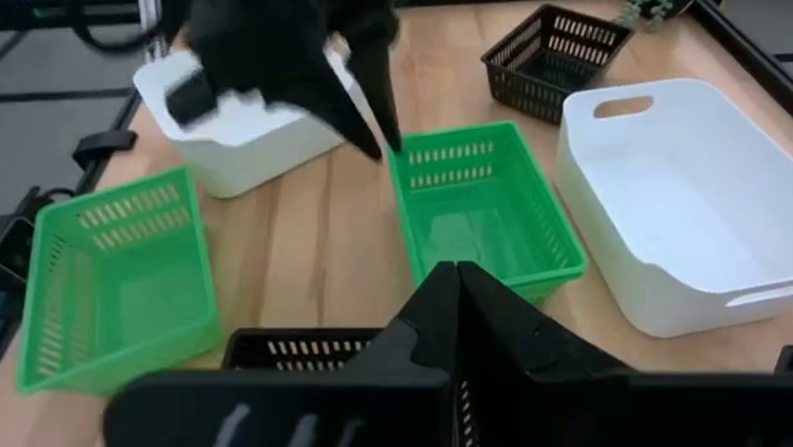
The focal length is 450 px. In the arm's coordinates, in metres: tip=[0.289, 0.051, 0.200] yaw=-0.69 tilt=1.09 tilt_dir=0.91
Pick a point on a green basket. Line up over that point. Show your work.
Green basket: at (481, 214)
Going straight down, the gripper lands: below the picture
Offset right in the picture ≈ 0.035 m
Offset up in the picture ≈ 0.185 m
Picture right, in the arm's axes = (cos(yaw), sin(yaw)) = (cos(-0.69), sin(-0.69)) = (0.771, -0.637)
Picture up, in the arm's axes = (-sin(yaw), cos(yaw)) = (0.637, 0.771)
Move = offset right × picture right + offset up × picture up = 0.035 × (0.771, -0.637) + 0.185 × (0.637, 0.771) = (0.145, 0.120) m
Goal = tip + move = (0.289, 0.051) + (0.145, 0.120) = (0.434, 0.171) m
Length of the move = √(0.145² + 0.120²) = 0.188 m
Lined up before moving (within 0.02 m)? 0.188 ≥ 0.02, so no
